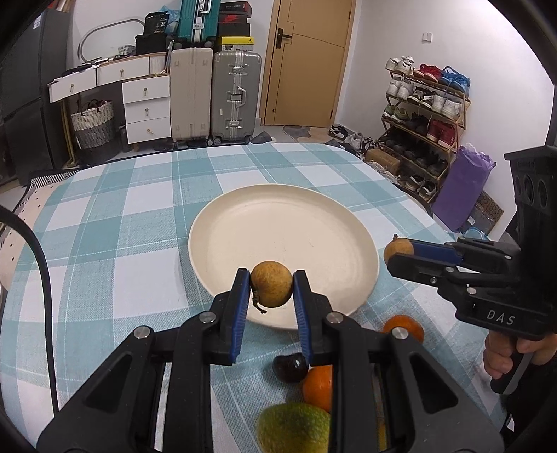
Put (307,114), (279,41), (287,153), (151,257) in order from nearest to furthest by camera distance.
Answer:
(151,257) < (287,153) < (279,41) < (307,114)

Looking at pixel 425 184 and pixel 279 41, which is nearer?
pixel 425 184

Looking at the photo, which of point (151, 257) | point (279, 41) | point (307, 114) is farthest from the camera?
point (307, 114)

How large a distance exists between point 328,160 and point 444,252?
426mm

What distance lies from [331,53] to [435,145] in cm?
183.0

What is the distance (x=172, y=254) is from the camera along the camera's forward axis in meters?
0.24

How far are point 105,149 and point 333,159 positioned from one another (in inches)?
69.22

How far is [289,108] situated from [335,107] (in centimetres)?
77.2

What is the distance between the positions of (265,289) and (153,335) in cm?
6.6

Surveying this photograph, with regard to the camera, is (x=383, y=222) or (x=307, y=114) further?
(x=307, y=114)

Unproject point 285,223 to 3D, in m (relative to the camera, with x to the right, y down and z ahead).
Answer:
(0.010, -0.005, 0.309)

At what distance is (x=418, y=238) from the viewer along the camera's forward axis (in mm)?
345

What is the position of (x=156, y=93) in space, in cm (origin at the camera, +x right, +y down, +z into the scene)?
(-88.9, -97.2, 119.4)

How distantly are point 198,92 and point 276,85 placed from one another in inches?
48.43

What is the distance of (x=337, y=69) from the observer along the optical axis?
7.552 ft

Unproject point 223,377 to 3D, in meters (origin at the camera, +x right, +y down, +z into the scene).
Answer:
(-0.046, 0.133, 0.153)

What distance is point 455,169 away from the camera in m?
1.23

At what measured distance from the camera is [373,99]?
220.2cm

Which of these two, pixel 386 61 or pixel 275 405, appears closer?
pixel 275 405

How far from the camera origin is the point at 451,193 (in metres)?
1.31

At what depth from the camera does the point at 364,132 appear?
2.50 meters

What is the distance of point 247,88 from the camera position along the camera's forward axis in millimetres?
1454

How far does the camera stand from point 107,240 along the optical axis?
235 mm
